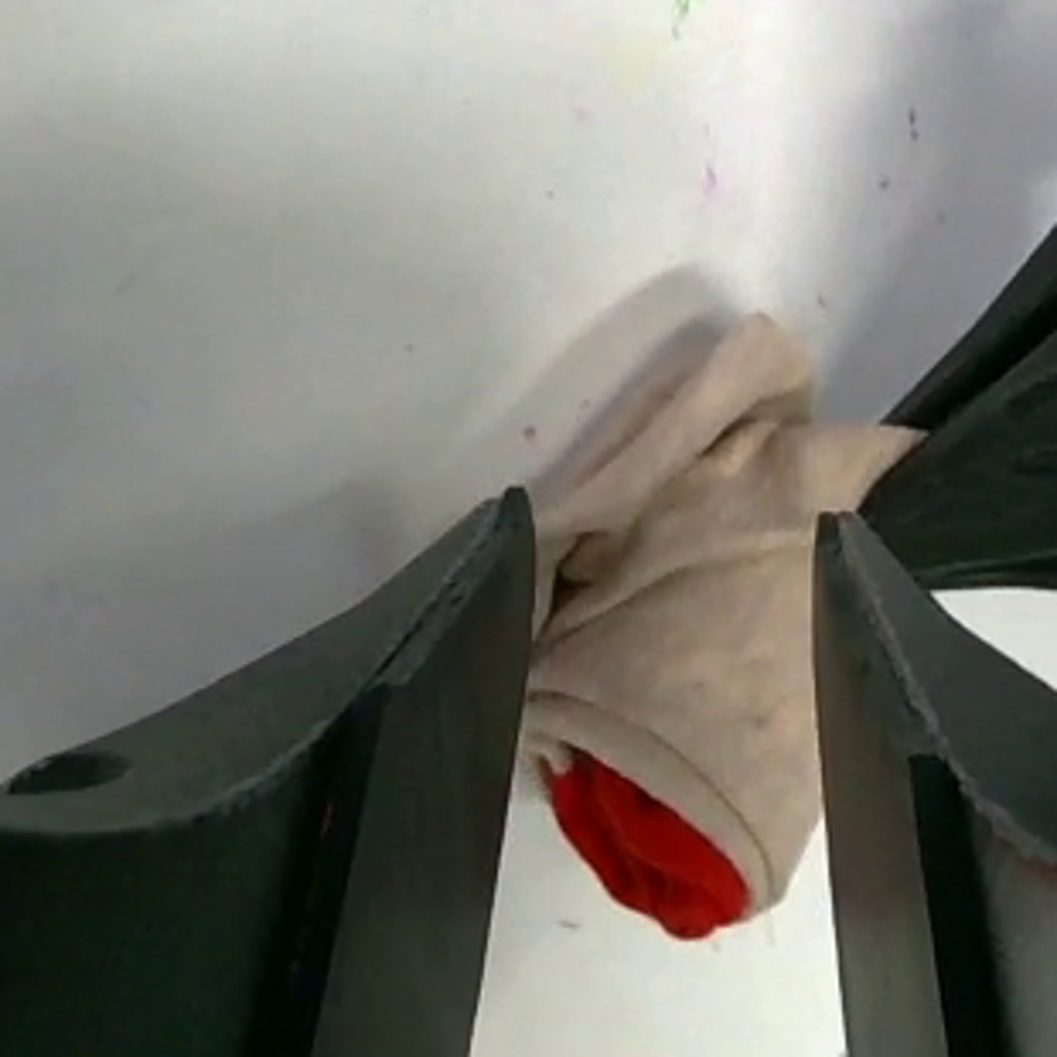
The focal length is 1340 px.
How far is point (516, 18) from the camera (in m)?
0.20
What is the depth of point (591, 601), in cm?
18.8
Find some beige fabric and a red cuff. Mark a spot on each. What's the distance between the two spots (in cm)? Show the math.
Beige fabric: pixel (673, 656), depth ≈ 18.6 cm
Red cuff: pixel (649, 860), depth ≈ 18.3 cm
Difference across the image ≈ 2.8 cm
Depth difference = 18.6 − 18.3 = 0.3 cm
Straight-line distance = √(difference across the image² + depth difference²) = √(2.8² + 0.3²) = 2.8 cm
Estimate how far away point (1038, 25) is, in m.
0.31
